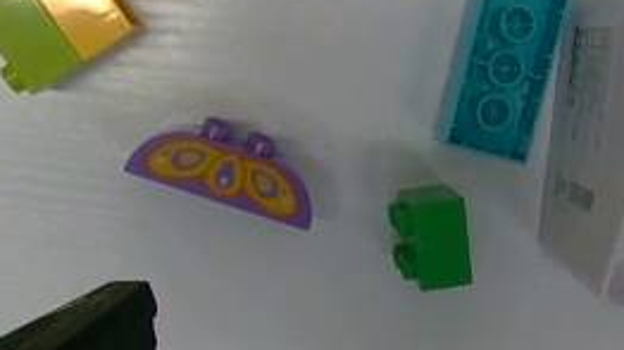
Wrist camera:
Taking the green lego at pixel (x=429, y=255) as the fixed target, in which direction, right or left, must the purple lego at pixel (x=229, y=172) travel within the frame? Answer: Right.
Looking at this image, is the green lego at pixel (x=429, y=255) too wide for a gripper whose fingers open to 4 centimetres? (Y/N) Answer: N.
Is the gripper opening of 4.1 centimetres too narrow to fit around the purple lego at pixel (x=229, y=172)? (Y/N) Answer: N.
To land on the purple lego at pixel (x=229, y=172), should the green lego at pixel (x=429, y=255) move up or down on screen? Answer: Up.
